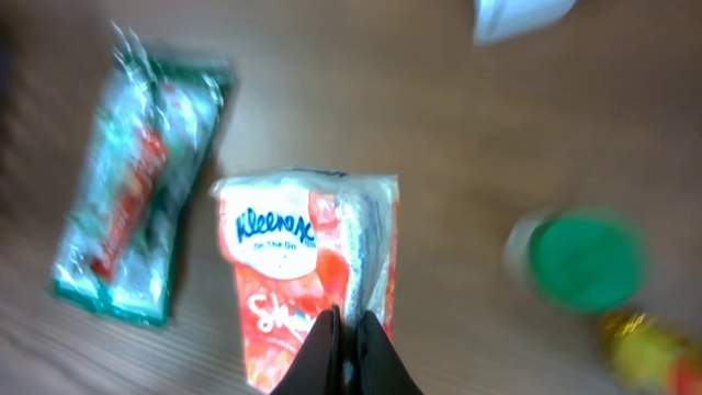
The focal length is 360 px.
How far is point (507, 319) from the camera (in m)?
0.320
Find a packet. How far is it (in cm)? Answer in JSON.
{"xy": [167, 88], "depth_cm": 37.8}
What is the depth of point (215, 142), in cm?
38.1
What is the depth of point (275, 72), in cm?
37.3
